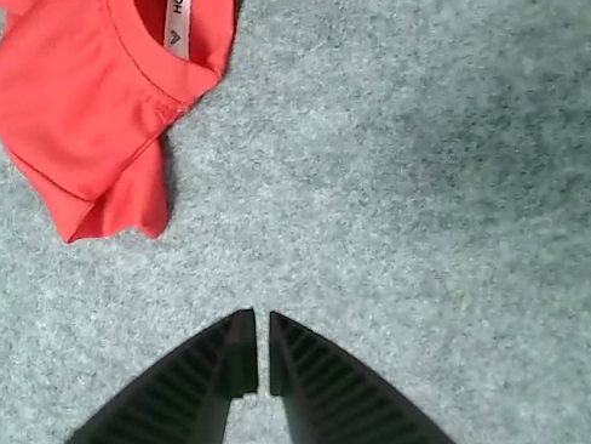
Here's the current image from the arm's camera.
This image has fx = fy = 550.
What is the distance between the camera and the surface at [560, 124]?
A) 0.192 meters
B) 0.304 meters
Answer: A)
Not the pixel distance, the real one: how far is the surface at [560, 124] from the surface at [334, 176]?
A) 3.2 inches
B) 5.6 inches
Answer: A)
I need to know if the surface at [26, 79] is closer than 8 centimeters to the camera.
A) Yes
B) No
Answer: B)
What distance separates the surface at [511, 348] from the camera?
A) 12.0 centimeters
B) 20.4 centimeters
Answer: B)
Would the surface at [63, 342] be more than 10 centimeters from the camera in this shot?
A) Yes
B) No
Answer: A)
